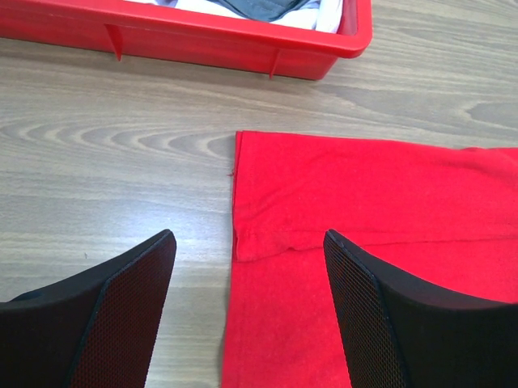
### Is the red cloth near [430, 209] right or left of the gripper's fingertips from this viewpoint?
right

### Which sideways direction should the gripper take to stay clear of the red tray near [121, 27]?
right

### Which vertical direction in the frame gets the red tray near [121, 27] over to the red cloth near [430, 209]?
down

